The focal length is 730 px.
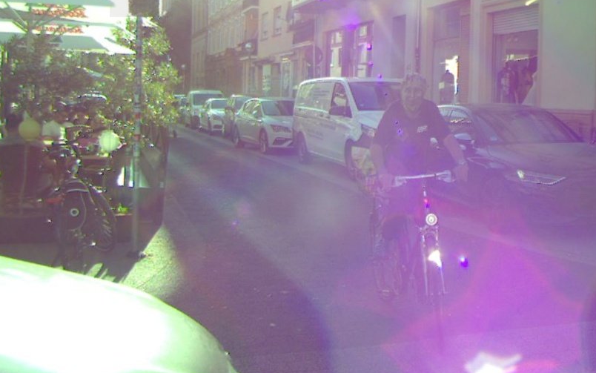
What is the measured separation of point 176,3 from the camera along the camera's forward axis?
74.3m

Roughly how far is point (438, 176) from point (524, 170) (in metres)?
3.62

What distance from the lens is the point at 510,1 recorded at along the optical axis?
15.9m

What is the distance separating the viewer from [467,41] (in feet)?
57.1

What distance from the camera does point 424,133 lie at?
4989mm

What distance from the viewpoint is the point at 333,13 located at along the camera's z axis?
2695 centimetres

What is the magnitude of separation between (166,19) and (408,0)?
2330 inches

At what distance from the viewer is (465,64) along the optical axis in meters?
17.6

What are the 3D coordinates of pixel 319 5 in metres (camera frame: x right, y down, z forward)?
(0.89, -6.87, 28.47)

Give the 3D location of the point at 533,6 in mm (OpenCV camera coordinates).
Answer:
(4979, -3645, 14703)

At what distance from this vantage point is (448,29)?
62.2 ft

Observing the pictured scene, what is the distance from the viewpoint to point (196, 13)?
6680 cm

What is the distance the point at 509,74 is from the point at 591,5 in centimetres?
691

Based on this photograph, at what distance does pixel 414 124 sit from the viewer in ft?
16.7

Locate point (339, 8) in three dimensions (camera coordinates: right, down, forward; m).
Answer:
(1.51, -6.28, 26.37)

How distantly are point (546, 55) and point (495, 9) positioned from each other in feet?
8.91
